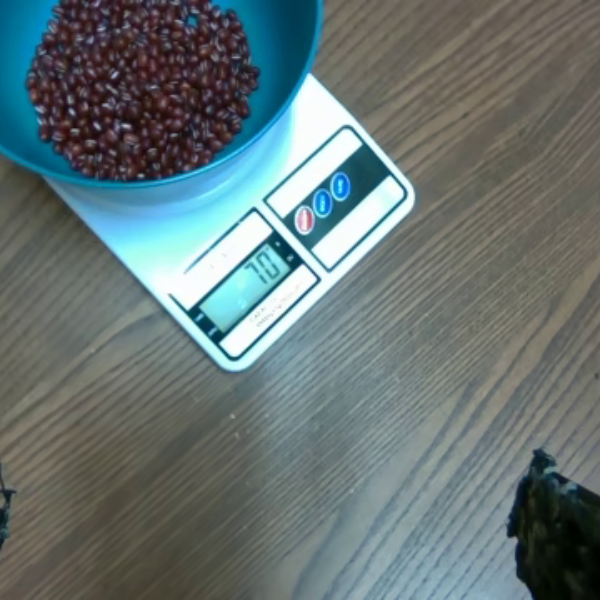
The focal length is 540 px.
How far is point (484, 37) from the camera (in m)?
0.346
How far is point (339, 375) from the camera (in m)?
0.314
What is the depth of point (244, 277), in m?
0.298
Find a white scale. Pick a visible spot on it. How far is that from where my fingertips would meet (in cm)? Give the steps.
Where the fingertips would meet: at (258, 493), depth ≈ 9.5 cm
White scale: at (237, 250), depth ≈ 29.8 cm
Ahead = object depth − fingertip depth = 29.8 − 9.5 = 20.3 cm
Right of the fingertips ≈ -1.4 cm
Down from the fingertips ≈ -6.2 cm
Total distance = √(ahead² + right² + down²) = √(20.3² + (-1.4)² + (-6.2)²) = 21.3 cm
